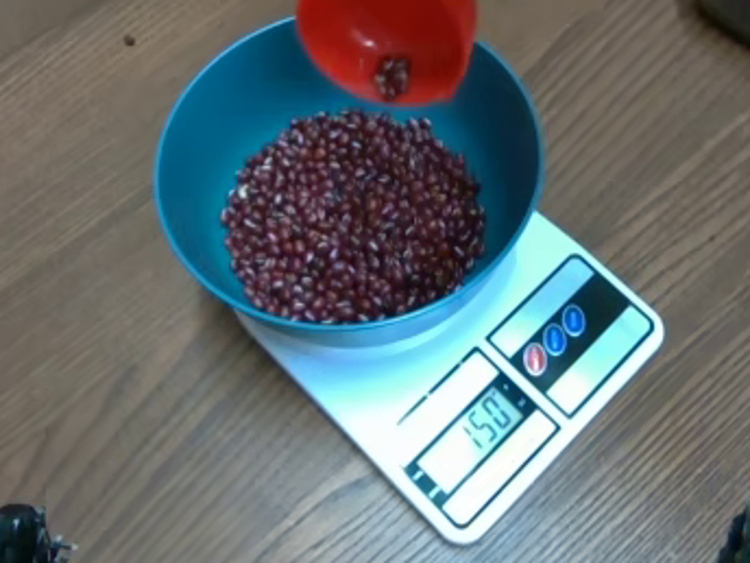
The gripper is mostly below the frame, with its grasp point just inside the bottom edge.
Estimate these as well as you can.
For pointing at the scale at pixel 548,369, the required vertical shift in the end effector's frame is down.
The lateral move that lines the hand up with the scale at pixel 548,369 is 73 millimeters to the right.
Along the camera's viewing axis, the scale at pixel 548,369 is 343 millimeters out.
